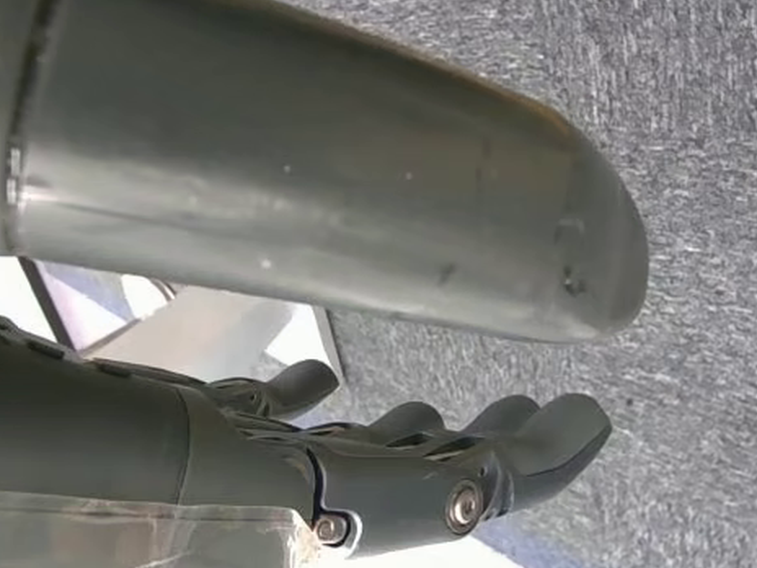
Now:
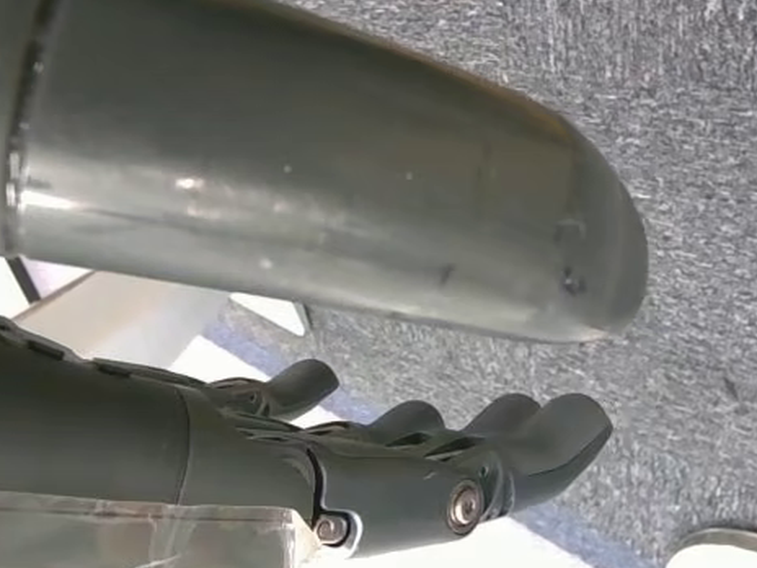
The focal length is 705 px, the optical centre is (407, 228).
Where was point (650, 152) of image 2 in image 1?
[699, 204]
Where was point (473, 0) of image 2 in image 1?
[514, 53]
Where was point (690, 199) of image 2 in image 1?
[744, 253]
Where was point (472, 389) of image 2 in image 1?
hidden
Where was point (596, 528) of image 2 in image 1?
out of view
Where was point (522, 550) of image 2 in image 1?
out of view
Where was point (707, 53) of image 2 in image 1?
out of view
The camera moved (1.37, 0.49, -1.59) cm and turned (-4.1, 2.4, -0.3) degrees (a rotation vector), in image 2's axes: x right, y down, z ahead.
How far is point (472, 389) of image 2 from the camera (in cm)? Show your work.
Same point in image 1: hidden, so can't triangulate
Depth by eye ≈ 125.4 cm
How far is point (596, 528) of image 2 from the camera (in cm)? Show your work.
Same point in image 1: out of view, so can't triangulate
Depth by eye ≈ 117.7 cm
